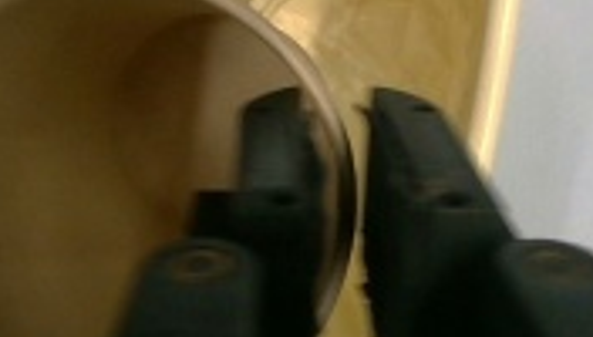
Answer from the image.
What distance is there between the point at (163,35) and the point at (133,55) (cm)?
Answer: Roughly 0.9 cm.
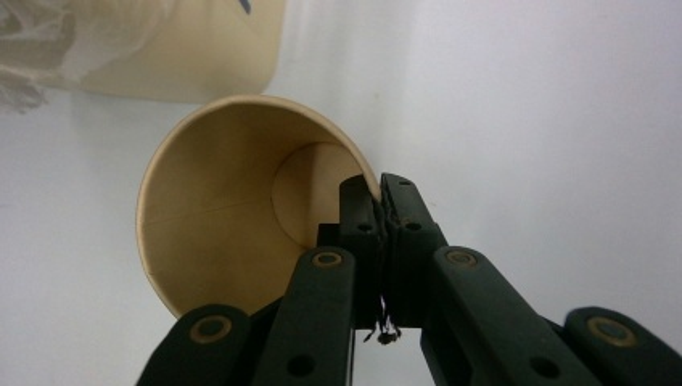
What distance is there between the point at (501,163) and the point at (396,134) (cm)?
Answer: Roughly 5.3 cm.
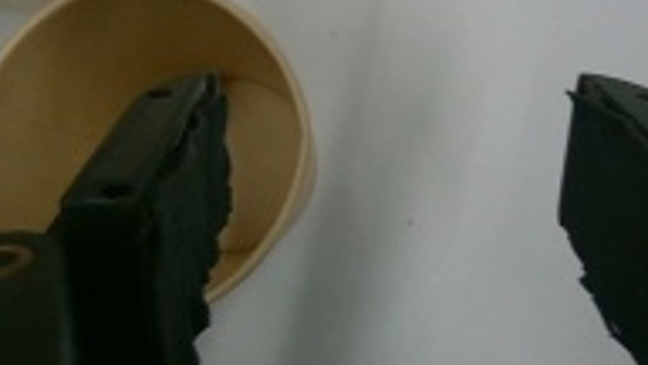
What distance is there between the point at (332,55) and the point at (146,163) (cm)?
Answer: Roughly 15.3 cm.
